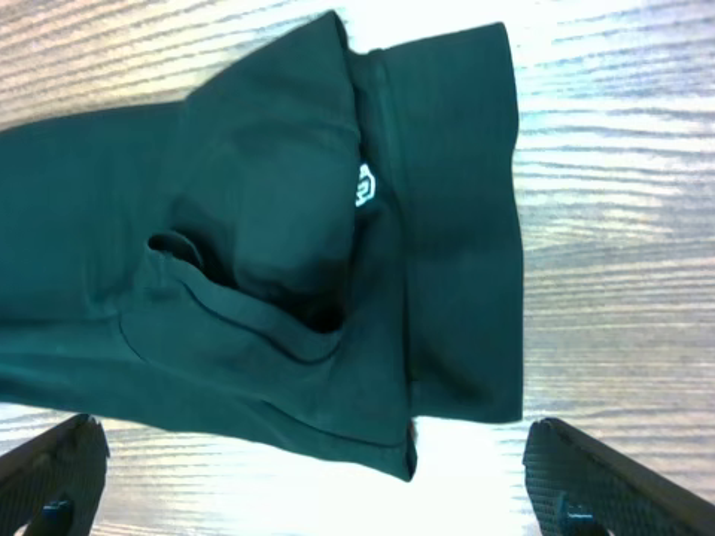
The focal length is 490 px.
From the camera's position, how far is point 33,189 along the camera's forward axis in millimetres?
279

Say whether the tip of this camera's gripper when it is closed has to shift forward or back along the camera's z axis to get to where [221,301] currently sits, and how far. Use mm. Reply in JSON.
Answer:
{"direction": "forward", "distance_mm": 165}

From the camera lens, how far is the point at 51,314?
0.975 feet

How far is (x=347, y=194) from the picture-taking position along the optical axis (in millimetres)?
246

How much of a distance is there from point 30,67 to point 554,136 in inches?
11.74

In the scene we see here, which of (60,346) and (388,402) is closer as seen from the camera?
(388,402)

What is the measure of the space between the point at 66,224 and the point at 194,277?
3.83 inches

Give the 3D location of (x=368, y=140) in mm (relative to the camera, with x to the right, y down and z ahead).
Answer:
(5, -65, 246)

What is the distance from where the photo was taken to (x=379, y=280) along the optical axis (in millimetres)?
261

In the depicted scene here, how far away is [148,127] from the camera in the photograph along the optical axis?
0.26 m

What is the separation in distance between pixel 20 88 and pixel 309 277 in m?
0.21

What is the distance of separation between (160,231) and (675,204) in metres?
0.27

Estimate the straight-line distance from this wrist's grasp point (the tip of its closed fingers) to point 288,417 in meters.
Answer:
0.20

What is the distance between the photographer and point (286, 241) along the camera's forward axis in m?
0.25

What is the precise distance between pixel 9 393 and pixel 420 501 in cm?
29.4

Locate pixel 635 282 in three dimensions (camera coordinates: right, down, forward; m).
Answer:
(0.142, 0.007, 0.260)

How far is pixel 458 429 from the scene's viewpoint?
29.4 centimetres

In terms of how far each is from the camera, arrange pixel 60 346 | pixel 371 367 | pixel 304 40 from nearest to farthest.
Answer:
pixel 304 40, pixel 371 367, pixel 60 346

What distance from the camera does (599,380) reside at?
275 millimetres

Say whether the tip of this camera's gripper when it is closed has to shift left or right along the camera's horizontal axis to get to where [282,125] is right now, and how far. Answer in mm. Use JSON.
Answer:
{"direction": "left", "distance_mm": 30}

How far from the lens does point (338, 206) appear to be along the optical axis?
9.73 inches

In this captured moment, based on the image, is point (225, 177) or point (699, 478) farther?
point (699, 478)

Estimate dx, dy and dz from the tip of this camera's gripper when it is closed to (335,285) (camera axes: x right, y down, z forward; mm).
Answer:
(-4, -25, 169)

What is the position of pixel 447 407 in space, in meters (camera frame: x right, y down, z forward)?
(0.051, 0.079, 0.281)

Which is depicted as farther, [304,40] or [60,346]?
[60,346]

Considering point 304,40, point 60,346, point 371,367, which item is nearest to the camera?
point 304,40

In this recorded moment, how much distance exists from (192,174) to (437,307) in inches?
5.99
